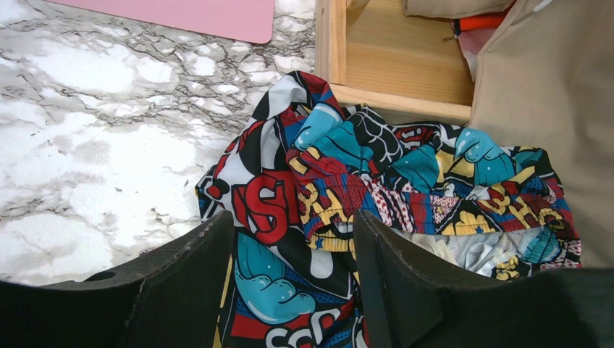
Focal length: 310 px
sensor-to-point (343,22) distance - 29.8 cm
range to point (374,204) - 25.4 cm
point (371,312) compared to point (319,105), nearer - Point (371,312)
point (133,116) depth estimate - 28.1 cm
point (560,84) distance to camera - 33.7 cm
